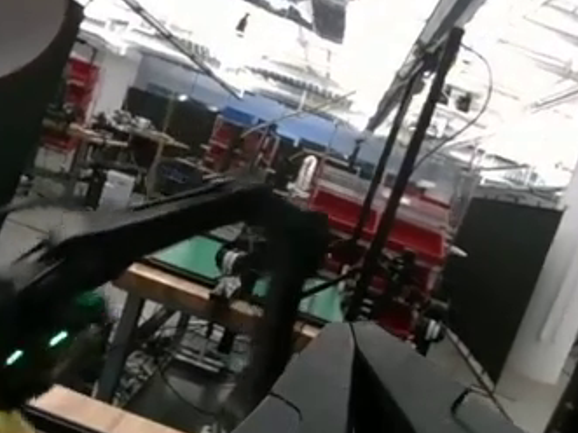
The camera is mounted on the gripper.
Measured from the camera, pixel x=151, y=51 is 5.52 m away.
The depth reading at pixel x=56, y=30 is 0.44 m.
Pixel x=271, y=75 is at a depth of 5.42 m.
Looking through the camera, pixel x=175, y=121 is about 5.54 m away.
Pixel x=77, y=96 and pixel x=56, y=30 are 5.62 m apart.
